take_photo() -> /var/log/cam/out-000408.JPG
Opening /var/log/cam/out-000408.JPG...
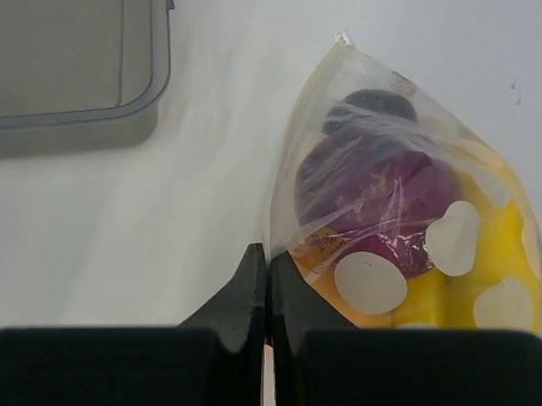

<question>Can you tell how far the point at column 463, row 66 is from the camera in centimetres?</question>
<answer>43.3</answer>
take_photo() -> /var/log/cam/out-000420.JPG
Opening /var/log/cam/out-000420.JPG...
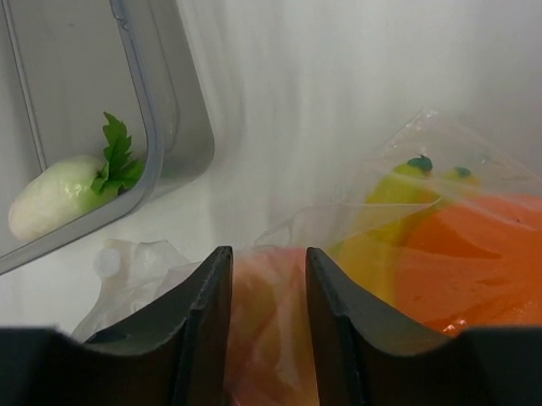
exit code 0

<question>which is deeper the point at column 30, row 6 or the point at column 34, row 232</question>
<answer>point at column 30, row 6</answer>
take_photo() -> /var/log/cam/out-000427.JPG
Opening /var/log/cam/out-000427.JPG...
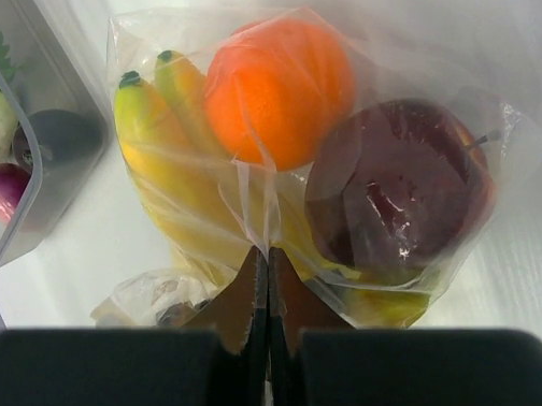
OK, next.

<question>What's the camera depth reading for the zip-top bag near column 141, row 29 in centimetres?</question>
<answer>31.9</answer>
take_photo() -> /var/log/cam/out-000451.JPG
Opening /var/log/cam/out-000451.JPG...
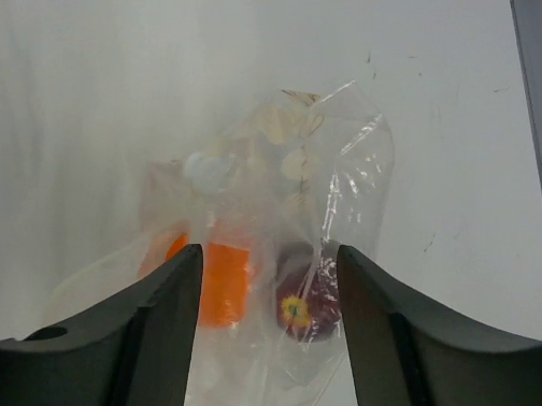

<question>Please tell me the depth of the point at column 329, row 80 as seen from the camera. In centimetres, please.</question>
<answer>42.9</answer>
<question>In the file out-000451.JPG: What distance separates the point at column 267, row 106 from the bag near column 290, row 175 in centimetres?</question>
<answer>7.1</answer>
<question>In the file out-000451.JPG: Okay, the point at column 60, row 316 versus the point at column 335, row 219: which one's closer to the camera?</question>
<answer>point at column 60, row 316</answer>
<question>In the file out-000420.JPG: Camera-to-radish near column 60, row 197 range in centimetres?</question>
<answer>31.6</answer>
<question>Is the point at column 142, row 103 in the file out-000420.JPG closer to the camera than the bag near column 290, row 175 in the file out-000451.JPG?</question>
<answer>Yes</answer>
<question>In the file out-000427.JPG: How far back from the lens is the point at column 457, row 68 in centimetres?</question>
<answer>20.7</answer>
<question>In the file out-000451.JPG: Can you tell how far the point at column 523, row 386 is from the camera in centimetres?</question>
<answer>4.6</answer>
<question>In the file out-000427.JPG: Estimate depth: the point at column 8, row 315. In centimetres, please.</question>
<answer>69.4</answer>
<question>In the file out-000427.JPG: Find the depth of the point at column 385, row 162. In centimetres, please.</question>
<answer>17.2</answer>
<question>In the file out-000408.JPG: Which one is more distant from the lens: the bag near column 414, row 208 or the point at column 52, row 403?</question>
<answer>bag near column 414, row 208</answer>
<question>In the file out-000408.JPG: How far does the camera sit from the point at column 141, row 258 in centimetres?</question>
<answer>33.1</answer>
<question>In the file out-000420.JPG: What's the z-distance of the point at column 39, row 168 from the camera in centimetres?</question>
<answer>42.2</answer>
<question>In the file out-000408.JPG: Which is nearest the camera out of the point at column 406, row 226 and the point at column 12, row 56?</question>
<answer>point at column 406, row 226</answer>
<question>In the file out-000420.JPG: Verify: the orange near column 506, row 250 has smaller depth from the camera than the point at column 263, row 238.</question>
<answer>Yes</answer>
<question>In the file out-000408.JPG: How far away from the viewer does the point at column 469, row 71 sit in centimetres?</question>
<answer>43.0</answer>
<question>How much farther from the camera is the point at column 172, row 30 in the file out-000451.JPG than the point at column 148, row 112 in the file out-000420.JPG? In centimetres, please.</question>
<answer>17.0</answer>
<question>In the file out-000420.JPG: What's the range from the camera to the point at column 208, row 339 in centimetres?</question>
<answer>9.3</answer>
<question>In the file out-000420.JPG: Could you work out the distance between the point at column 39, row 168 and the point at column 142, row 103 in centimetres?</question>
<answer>26.5</answer>
